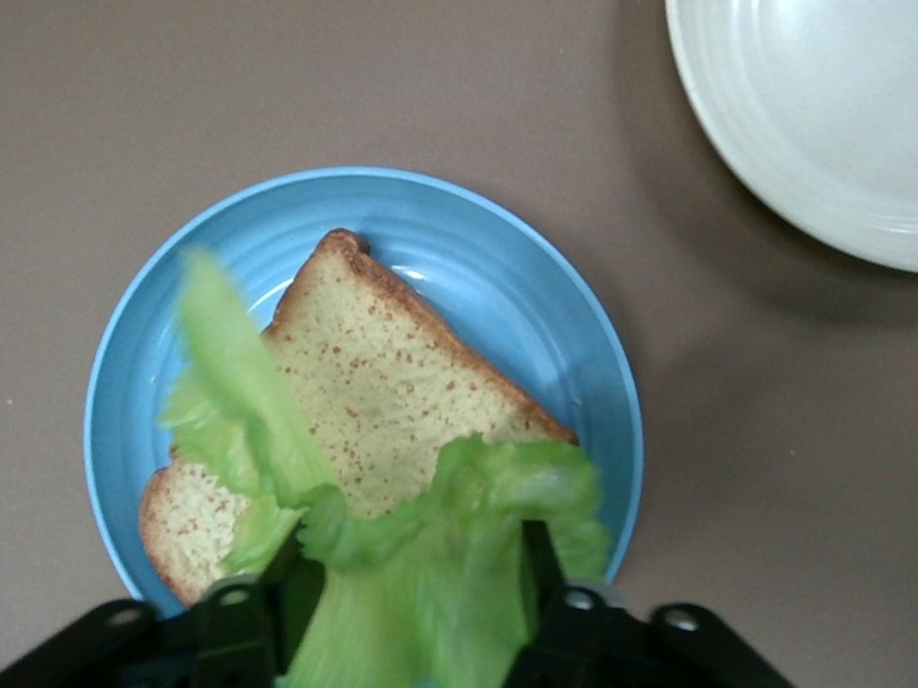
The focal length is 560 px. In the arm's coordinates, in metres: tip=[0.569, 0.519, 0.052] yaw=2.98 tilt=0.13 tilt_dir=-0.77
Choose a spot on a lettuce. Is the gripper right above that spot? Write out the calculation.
Lettuce: at (422, 601)
Spot straight below the gripper: (426, 548)
Error right in the image ≈ 0.003 m
Error up in the image ≈ -0.006 m
Image right, in the arm's axes = (cos(yaw), sin(yaw)) = (cos(2.98), sin(2.98)) = (-0.987, 0.161)
Image up, in the arm's axes = (-sin(yaw), cos(yaw)) = (-0.161, -0.987)
Move = error right * image right + error up * image up = 0.003 * (-0.987, 0.161) + (-0.006) * (-0.161, -0.987) = (-0.002, 0.006) m
New position = tip + move = (0.569, 0.519) + (-0.002, 0.006) = (0.567, 0.525) m
Length of the move = sqrt((-0.002)^2 + 0.006^2) = 0.006 m
Lined up (within 0.02 m)? 0.006 < 0.02, so yes
